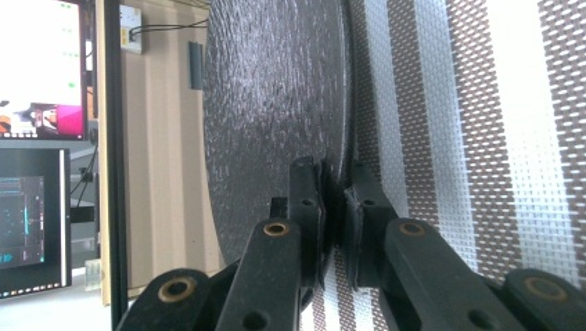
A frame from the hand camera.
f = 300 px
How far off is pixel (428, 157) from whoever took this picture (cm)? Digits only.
10.1
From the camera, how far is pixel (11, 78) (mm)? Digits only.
1208
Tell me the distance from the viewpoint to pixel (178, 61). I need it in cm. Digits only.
125.9
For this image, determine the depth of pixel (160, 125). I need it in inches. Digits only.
47.1
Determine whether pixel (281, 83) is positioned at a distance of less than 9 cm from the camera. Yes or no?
no
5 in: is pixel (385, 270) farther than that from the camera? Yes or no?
no
